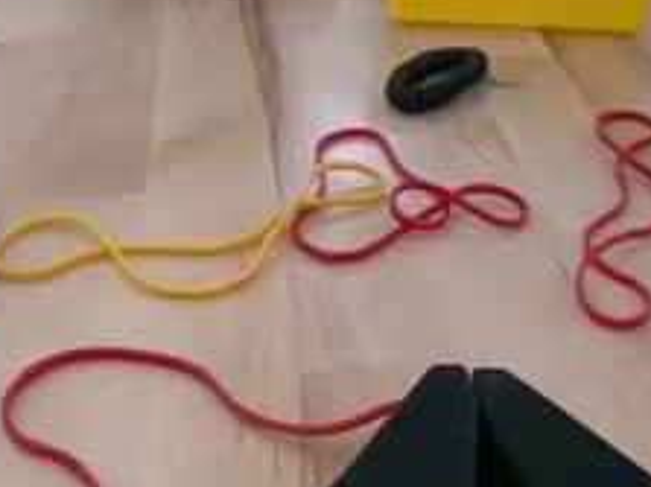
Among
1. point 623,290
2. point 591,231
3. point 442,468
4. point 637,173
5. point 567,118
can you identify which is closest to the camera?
point 442,468

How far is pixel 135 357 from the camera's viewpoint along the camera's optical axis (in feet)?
0.867

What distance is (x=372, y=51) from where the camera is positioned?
44.6 centimetres

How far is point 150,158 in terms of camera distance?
1.183 feet

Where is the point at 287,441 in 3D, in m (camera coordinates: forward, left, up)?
(0.237, 0.009, -0.050)

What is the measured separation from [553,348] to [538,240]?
0.180 ft

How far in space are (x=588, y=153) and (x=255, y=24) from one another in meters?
0.193

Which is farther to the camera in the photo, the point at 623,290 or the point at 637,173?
the point at 637,173

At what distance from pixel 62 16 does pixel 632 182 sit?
30.0 centimetres

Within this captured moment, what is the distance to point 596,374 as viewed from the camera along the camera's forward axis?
0.838ft

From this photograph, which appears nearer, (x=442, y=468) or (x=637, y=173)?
(x=442, y=468)

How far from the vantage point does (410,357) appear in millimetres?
263

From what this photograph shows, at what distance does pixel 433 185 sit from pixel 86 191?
0.124 meters

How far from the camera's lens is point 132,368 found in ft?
0.857

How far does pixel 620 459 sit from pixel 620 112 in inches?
12.99

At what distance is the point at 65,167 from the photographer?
357 millimetres

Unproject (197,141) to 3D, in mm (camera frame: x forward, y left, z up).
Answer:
(374, 50, 40)

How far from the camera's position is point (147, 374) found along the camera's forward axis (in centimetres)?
26.0

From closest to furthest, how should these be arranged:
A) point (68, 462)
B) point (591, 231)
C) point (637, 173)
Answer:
point (68, 462) < point (591, 231) < point (637, 173)

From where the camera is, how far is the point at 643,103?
398mm

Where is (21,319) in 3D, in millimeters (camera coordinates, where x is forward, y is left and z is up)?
(281, 88, -22)

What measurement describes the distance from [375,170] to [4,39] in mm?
217
